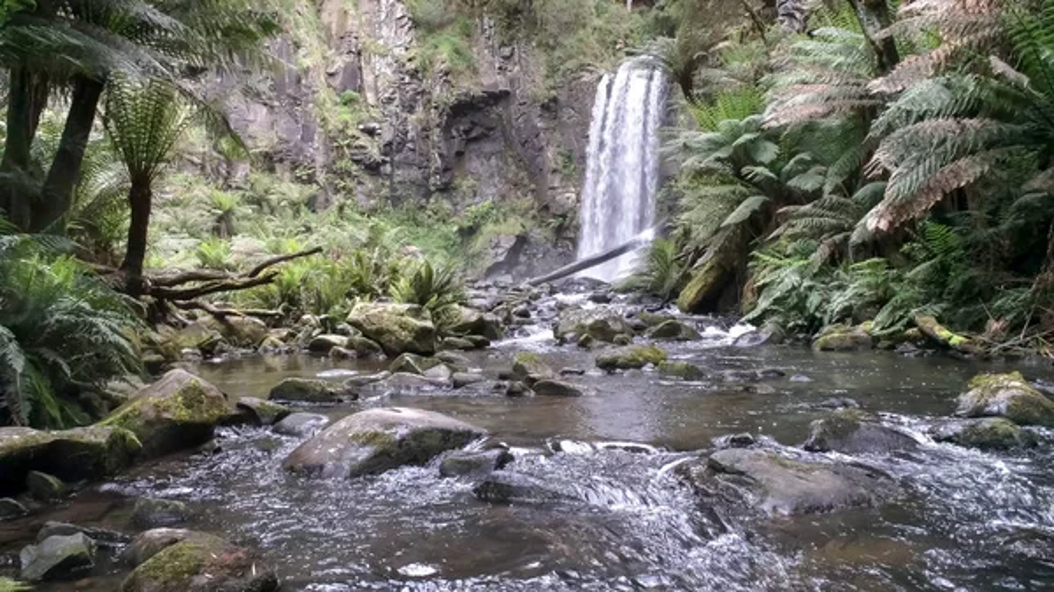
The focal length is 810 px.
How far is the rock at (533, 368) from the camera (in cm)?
682.0
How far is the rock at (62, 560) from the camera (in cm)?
265.2
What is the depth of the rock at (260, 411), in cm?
511.5
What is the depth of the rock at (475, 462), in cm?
391.6
